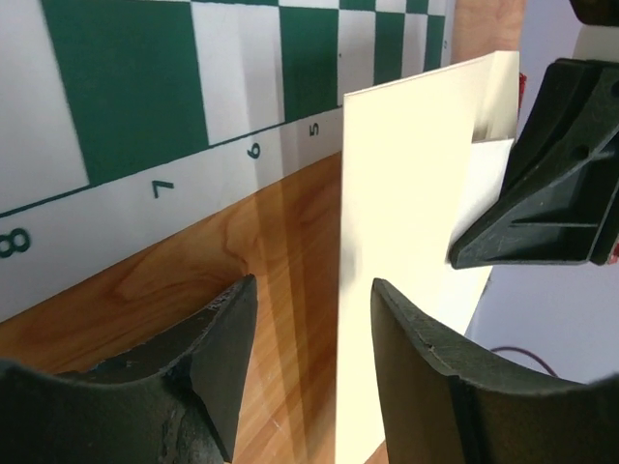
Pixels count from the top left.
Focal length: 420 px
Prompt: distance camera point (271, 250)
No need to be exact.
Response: 16cm

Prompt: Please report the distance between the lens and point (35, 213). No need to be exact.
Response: 8cm

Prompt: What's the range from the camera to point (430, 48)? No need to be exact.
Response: 26cm

